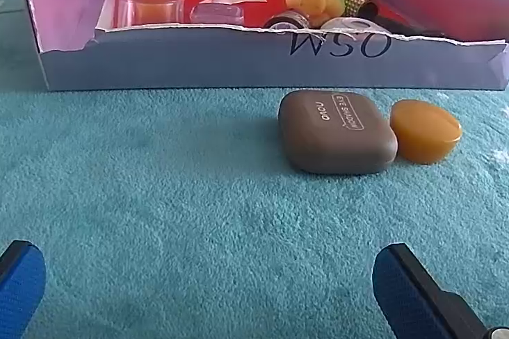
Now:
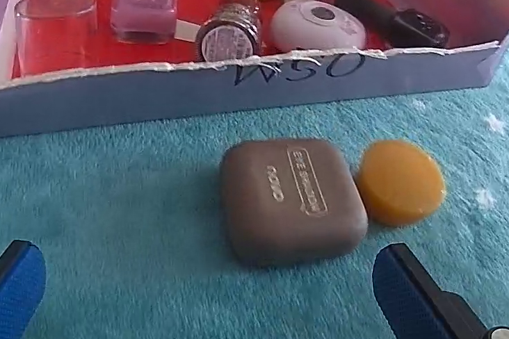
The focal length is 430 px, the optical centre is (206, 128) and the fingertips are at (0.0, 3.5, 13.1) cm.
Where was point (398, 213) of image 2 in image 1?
[423, 143]
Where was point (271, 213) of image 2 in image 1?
[319, 127]
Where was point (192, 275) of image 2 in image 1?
[256, 175]
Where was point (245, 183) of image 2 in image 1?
[298, 110]
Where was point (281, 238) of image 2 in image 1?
[327, 144]
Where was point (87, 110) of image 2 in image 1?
[175, 70]
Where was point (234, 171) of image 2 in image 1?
[290, 105]
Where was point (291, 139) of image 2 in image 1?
[334, 91]
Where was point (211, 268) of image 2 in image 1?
[271, 172]
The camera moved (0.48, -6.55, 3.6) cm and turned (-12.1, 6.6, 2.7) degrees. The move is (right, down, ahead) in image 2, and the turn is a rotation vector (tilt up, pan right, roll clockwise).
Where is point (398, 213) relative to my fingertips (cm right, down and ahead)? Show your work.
Match in image 1: (423, 143)
Lens distortion: significant, but it mostly cancels in the depth
Corrected for the turn = (423, 143) rotated by (12.1, -6.6, -2.7) degrees = (365, 44)
Shift in y = 44 - 213 = -169 px
Pixels from centre = 44 - 128 = -84 px
Depth = (focal length * move down - pixels from centre * move ahead) / shift = (430 * (-6.55) - (-84) * 3.6) / (-169) = (-2816.5 - (-302.4)) / (-169) = -2514.1 / (-169) = 14.9 cm
Right of the camera: about 7.3 cm
Down from the camera: about 3.2 cm
From the fingertips = (right, down, depth) - fingertips = (7.3, 3.2, 14.9) - (0.0, 3.5, 13.1) = (7.3, -0.3, 1.8) cm
Between the fingers? no
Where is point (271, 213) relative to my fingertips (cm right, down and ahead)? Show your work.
Match in image 1: (319, 127)
Lens distortion: small
Corrected for the turn = (319, 127) rotated by (12.1, -6.6, -2.7) degrees = (267, 32)
Shift in y = 32 - 213 = -181 px
Pixels from centre = 32 - 128 = -96 px
Depth = (focal length * move down - pixels from centre * move ahead) / shift = (430 * (-6.55) - (-96) * 3.6) / (-181) = (-2816.5 - (-345.6)) / (-181) = -2470.9 / (-181) = 13.7 cm
Right of the camera = (x - centre x) * depth / focal length = (271 - 206) * 13.7 / 430 = 2.1 cm
Down from the camera = (y - centre y) * depth / focal length = (213 - 128) * 13.7 / 430 = 2.7 cm
From the fingertips = (right, down, depth) - fingertips = (2.1, 2.7, 13.7) - (0.0, 3.5, 13.1) = (2.1, -0.8, 0.6) cm
Between the fingers? maybe
